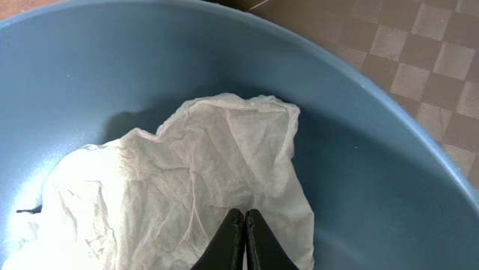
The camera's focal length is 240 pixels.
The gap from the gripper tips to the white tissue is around 2 inches.
